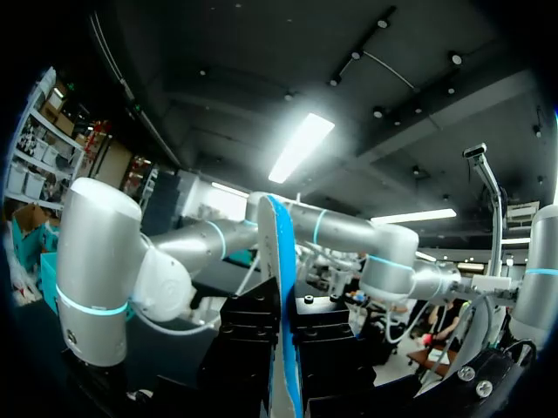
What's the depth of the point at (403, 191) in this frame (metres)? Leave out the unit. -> 2.74
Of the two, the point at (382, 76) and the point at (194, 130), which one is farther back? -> point at (194, 130)
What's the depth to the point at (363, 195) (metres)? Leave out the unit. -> 3.64
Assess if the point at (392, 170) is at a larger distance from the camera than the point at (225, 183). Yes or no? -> No
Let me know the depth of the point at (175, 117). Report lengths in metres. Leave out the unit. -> 2.83
